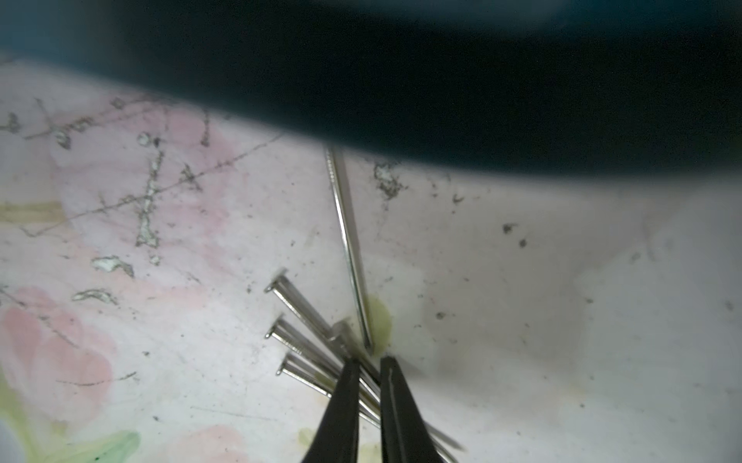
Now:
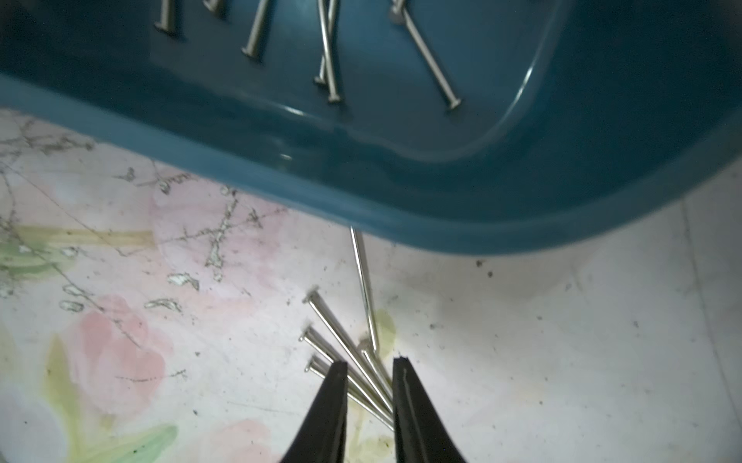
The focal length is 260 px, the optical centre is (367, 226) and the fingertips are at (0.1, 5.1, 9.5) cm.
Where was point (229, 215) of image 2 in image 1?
[155, 175]
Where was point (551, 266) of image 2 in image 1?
[612, 230]
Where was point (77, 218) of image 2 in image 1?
out of view
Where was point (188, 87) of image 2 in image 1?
out of view
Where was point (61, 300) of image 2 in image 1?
out of view
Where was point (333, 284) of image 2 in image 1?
[305, 264]
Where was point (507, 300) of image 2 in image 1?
[545, 278]
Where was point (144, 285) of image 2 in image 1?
[65, 272]
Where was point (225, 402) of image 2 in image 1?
[188, 407]
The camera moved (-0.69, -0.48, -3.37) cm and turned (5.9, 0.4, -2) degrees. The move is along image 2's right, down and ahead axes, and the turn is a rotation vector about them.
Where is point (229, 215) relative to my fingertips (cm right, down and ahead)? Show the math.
In image 1: (155, 175)
Lens distortion: small
With the camera's turn undone = (155, 175) rotated by (-5.9, -0.4, 2) degrees = (157, 195)
Parallax in x = 157 − 229 = -72 px
Pixels from centre = 157 − 367 = -210 px
Depth = (focal length × move right − pixels from centre × move ahead) / parallax = (260 × (-0.69) − (-210) × (-3.37)) / (-72) = (-179.4 − 707.7) / (-72) = -887.1 / (-72) = 12.3 cm
Right of the camera = (x − centre x) × depth / focal length = (229 − 367) × 12.3 / 260 = -6.5 cm
Down from the camera = (y − centre y) × depth / focal length = (215 − 226) × 12.3 / 260 = -0.5 cm
Offset = (right, down, depth) − fingertips = (-6.5, -0.5, 12.3) − (0.1, 5.1, 9.5) = (-6.6, -5.6, 2.8) cm
Would closing now pinch that exact spot? no
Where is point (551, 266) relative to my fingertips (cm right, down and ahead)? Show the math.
In image 1: (612, 230)
Lens distortion: small
With the camera's turn undone = (612, 230) rotated by (-5.9, -0.4, 2) degrees = (610, 265)
Parallax in x = 610 − 551 = 59 px
Pixels from centre = 610 − 367 = 243 px
Depth = (focal length × move right − pixels from centre × move ahead) / parallax = (260 × (-0.69) − 243 × (-3.37)) / 59 = (-179.4 − (-818.91)) / 59 = 639.51 / 59 = 10.8 cm
Right of the camera = (x − centre x) × depth / focal length = (551 − 367) × 10.8 / 260 = 7.6 cm
Down from the camera = (y − centre y) × depth / focal length = (266 − 226) × 10.8 / 260 = 1.7 cm
Offset = (right, down, depth) − fingertips = (7.6, 1.7, 10.8) − (0.1, 5.1, 9.5) = (7.5, -3.4, 1.3) cm
Would closing now pinch that exact spot? no
